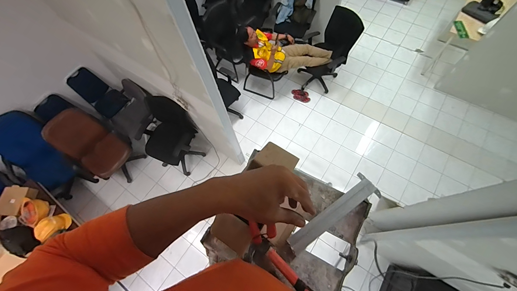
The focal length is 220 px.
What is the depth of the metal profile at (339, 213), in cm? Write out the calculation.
Edges: (288, 242), (372, 183)
Real size ≈ 20.9 cm
Apparent size = √((372 − 288)² + (242 − 183)²) = 103 px
Depth = focal length × real size ÷ apparent size = 220 × 20.9 ÷ 103 = 44.6 cm
